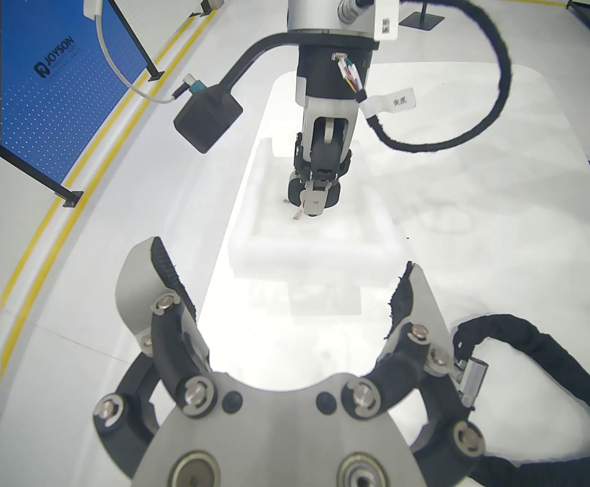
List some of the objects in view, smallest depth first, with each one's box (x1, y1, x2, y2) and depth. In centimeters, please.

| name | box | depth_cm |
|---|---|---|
| black metal stand | [399, 1, 444, 30] | 162.1 |
| black metal stand | [108, 0, 164, 81] | 209.0 |

